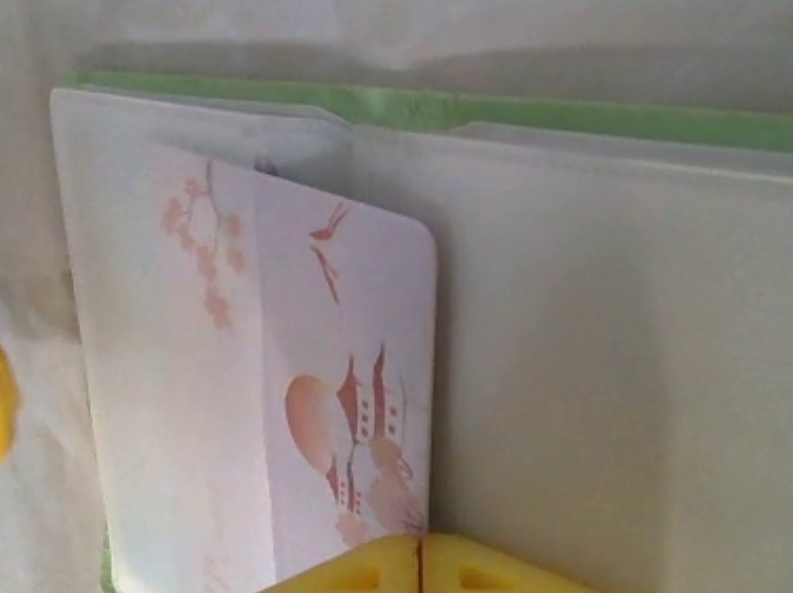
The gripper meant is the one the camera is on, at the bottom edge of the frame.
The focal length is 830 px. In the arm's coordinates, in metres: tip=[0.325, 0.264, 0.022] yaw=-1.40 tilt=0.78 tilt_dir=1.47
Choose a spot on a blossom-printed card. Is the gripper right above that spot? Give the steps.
Blossom-printed card: pixel (299, 287)
Going straight down, the gripper lands at: (479, 540)
Gap right in the image ≈ -0.015 m
Gap up in the image ≈ 0.033 m
Image right, in the arm's axes = (cos(yaw), sin(yaw)) = (cos(-1.40), sin(-1.40)) = (0.170, -0.985)
Image up, in the arm's axes = (-sin(yaw), cos(yaw)) = (0.985, 0.170)
Move = gap right × image right + gap up × image up = -0.015 × (0.170, -0.985) + 0.033 × (0.985, 0.170) = (0.030, 0.020) m
Target = tip + move = (0.325, 0.264) + (0.030, 0.020) = (0.355, 0.284) m
Length of the move = √(0.030² + 0.020²) = 0.036 m
Lined up (within 0.02 m)? 0.036 ≥ 0.02, so no
